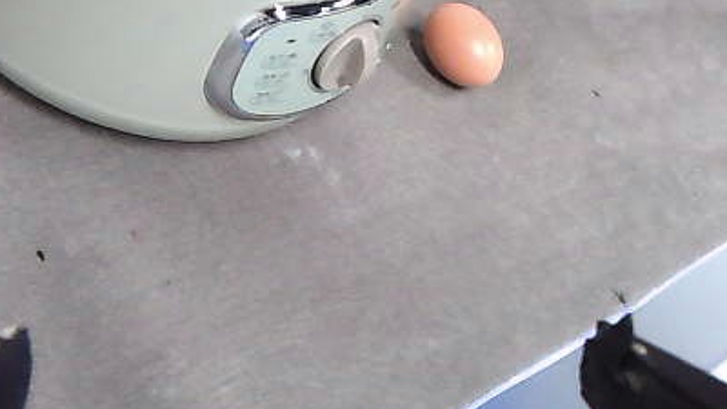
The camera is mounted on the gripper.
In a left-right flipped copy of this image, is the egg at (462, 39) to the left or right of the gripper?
left

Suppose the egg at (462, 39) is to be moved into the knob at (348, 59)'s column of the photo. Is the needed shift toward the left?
yes

